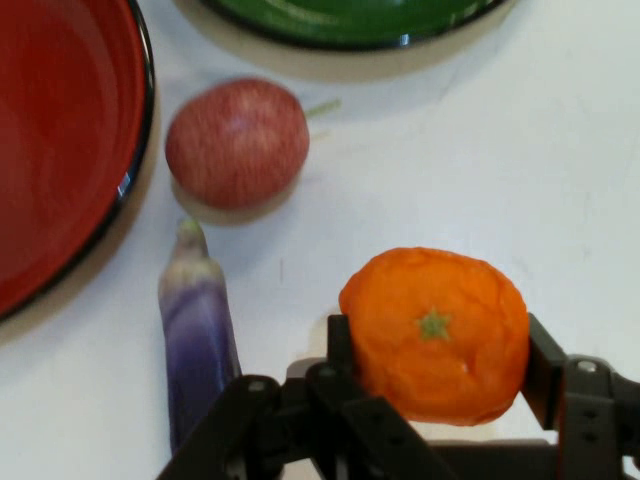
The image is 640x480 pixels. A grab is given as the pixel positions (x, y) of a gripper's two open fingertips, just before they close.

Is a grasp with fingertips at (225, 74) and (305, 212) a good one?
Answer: Yes

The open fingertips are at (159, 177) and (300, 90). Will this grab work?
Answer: Yes

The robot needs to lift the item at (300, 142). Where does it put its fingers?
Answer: [[157, 193], [325, 113]]

